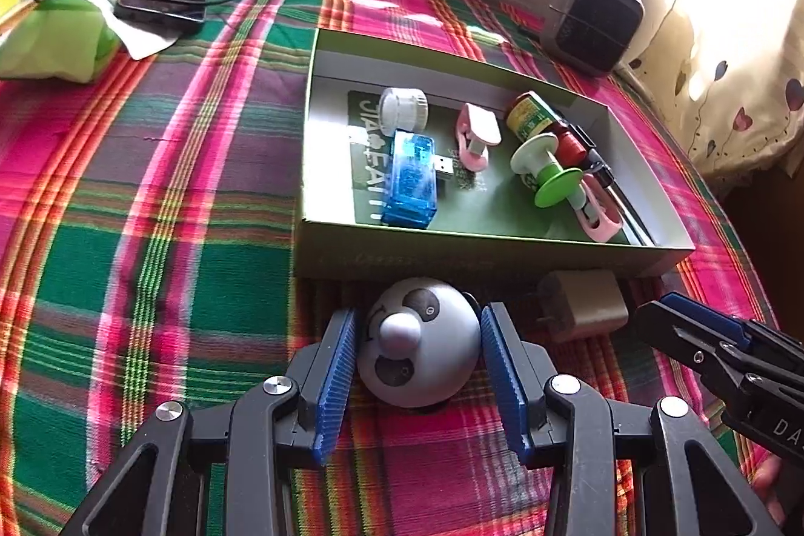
The actual distance between the plaid tablecloth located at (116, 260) and the green box located at (479, 254) is close to 0.145 metres.
The round panda toy is approximately 0.037 metres in width.
The estimated depth of the plaid tablecloth from the camera is 0.111 metres.
